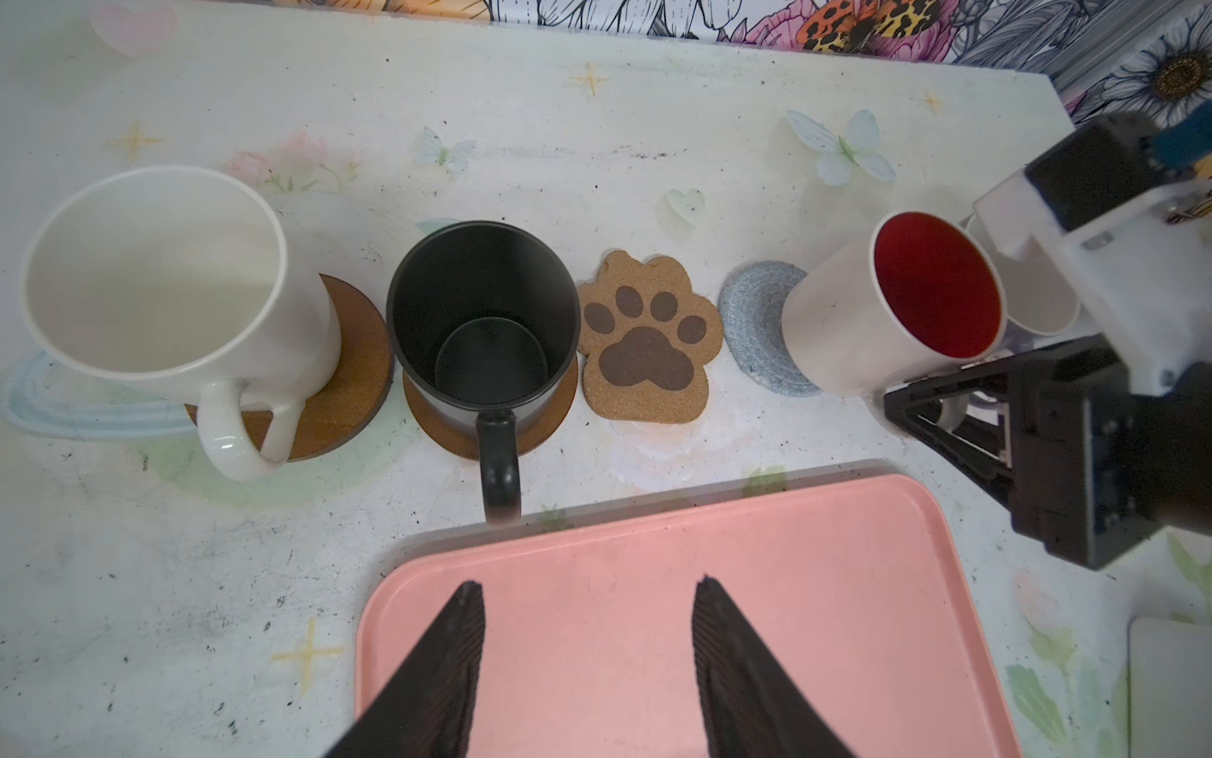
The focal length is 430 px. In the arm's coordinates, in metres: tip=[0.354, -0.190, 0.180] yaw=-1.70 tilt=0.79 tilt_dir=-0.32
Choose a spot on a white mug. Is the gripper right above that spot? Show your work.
White mug: at (156, 276)
Going straight down, the gripper lands at: (542, 547)
Offset right in the picture ≈ -0.176 m
Offset up in the picture ≈ 0.112 m
Picture right, in the arm's axes = (cos(yaw), sin(yaw)) = (cos(-1.70), sin(-1.70)) = (-0.129, -0.992)
Picture up, in the arm's axes = (-sin(yaw), cos(yaw)) = (0.992, -0.129)
Move = offset right × picture right + offset up × picture up = -0.176 × (-0.129, -0.992) + 0.112 × (0.992, -0.129) = (0.134, 0.160) m
Target = tip + move = (0.354, -0.190) + (0.134, 0.160) = (0.488, -0.030) m
Distance to move = √(0.134² + 0.160²) = 0.209 m
Lined up (within 0.02 m)? 0.209 ≥ 0.02, so no
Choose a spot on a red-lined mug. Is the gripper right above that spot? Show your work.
Red-lined mug: at (834, 330)
Going straight down, the gripper lands at: (542, 547)
Offset right in the picture ≈ 0.158 m
Offset up in the picture ≈ 0.111 m
Picture right, in the arm's axes = (cos(yaw), sin(yaw)) = (cos(-1.70), sin(-1.70)) = (-0.129, -0.992)
Picture up, in the arm's axes = (-sin(yaw), cos(yaw)) = (0.992, -0.129)
Move = offset right × picture right + offset up × picture up = 0.158 × (-0.129, -0.992) + 0.111 × (0.992, -0.129) = (0.090, -0.171) m
Target = tip + move = (0.354, -0.190) + (0.090, -0.171) = (0.444, -0.361) m
Distance to move = √(0.090² + (-0.171)²) = 0.193 m
Lined up (within 0.02 m)? 0.193 ≥ 0.02, so no
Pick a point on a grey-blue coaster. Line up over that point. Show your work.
Grey-blue coaster: at (755, 320)
Going straight down, the gripper lands at: (542, 547)
Offset right in the picture ≈ 0.158 m
Offset up in the picture ≈ 0.149 m
Picture right, in the arm's axes = (cos(yaw), sin(yaw)) = (cos(-1.70), sin(-1.70)) = (-0.129, -0.992)
Picture up, in the arm's axes = (-sin(yaw), cos(yaw)) = (0.992, -0.129)
Move = offset right × picture right + offset up × picture up = 0.158 × (-0.129, -0.992) + 0.149 × (0.992, -0.129) = (0.127, -0.176) m
Target = tip + move = (0.354, -0.190) + (0.127, -0.176) = (0.481, -0.366) m
Distance to move = √(0.127² + (-0.176)²) = 0.217 m
Lined up already (within 0.02 m)? 0.217 ≥ 0.02, so no
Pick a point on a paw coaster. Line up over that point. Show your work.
Paw coaster: at (645, 342)
Going straight down, the gripper lands at: (542, 547)
Offset right in the picture ≈ 0.068 m
Offset up in the picture ≈ 0.125 m
Picture right, in the arm's axes = (cos(yaw), sin(yaw)) = (cos(-1.70), sin(-1.70)) = (-0.129, -0.992)
Picture up, in the arm's axes = (-sin(yaw), cos(yaw)) = (0.992, -0.129)
Move = offset right × picture right + offset up × picture up = 0.068 × (-0.129, -0.992) + 0.125 × (0.992, -0.129) = (0.115, -0.084) m
Target = tip + move = (0.354, -0.190) + (0.115, -0.084) = (0.469, -0.274) m
Distance to move = √(0.115² + (-0.084)²) = 0.142 m
Lined up already (within 0.02 m)? 0.142 ≥ 0.02, so no
